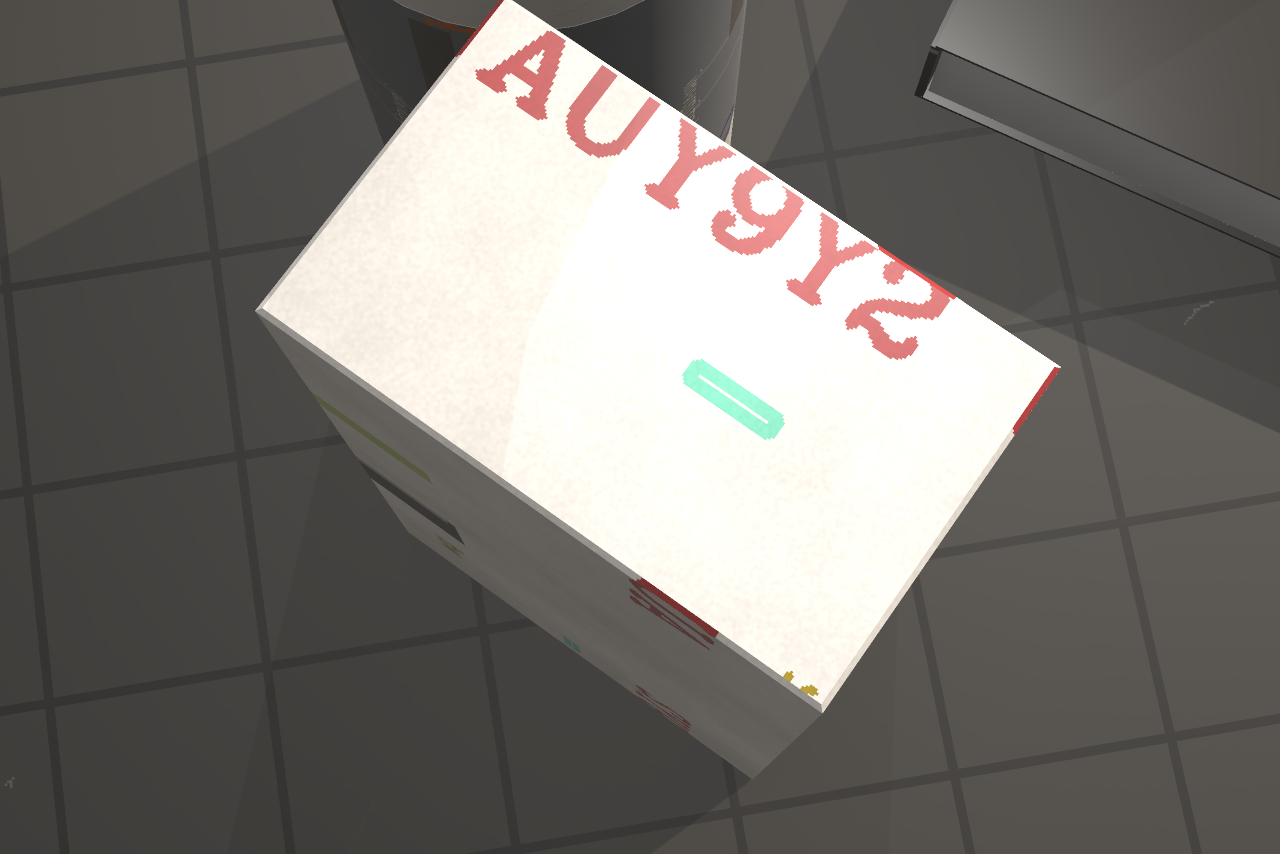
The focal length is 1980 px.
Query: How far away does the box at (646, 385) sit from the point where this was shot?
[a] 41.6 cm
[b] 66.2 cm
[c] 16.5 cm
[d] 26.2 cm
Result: d
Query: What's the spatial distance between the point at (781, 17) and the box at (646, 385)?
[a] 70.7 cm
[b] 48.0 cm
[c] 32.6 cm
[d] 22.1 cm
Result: d
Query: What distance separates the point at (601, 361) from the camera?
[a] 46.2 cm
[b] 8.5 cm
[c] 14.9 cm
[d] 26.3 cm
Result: d
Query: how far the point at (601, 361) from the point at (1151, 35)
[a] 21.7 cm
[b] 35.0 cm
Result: a
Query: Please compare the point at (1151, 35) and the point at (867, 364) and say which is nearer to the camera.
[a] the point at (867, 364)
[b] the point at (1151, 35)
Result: a
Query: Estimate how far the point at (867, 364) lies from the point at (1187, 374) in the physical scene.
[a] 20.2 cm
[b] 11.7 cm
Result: a
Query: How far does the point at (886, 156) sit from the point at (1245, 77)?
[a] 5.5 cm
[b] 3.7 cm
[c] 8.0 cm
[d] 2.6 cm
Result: c
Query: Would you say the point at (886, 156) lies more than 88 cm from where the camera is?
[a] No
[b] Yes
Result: a
